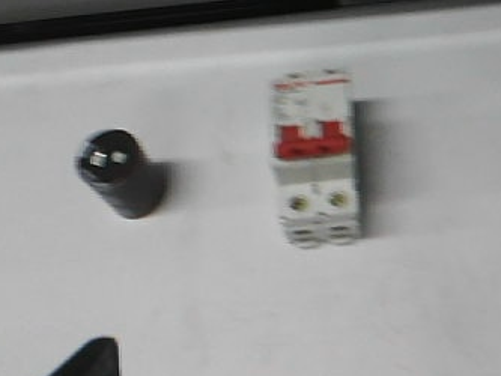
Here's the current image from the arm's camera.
Could you tell me how long the breaker is in the real world? Answer in a sentence. Answer: Measured along its longest side, the breaker is about 8 cm.
how wide the black cylinder is? Answer in a sentence. Answer: A gripper closing on the black cylinder needs an opening of about 3 cm.
Camera-to-black cylinder range? Answer in a sentence. Answer: In this image, the depth of the black cylinder is roughly 34 cm.
From where this photo was taken, how far away is the breaker? Answer in a sentence. Answer: In camera coordinates, the breaker has a depth of 31 cm.
How far apart are the breaker seen at (313, 148) and the black cylinder seen at (113, 164) in real space, point to point? Answer in a sentence. Answer: The direct distance between the breaker seen at (313, 148) and the black cylinder seen at (113, 164) works out to 10 cm.
Would you mind estimating how wide the breaker is? Answer in a sentence. Answer: A grasp on the breaker requires a jaw opening of about 3 cm.
